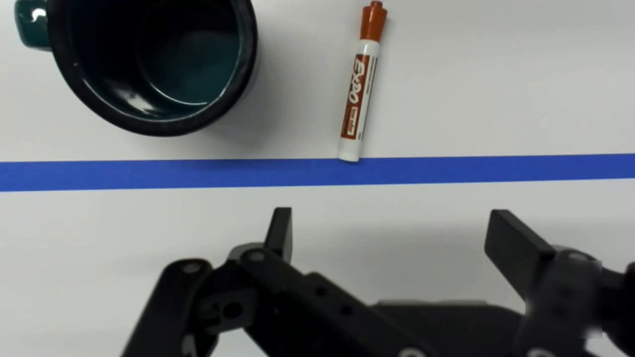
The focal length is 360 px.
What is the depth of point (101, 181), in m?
0.29
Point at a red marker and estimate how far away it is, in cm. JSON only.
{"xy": [358, 89], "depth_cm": 28.3}
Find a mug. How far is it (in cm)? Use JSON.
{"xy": [158, 54], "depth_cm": 25.3}
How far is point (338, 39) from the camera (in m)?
0.28
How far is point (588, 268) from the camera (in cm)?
10.9
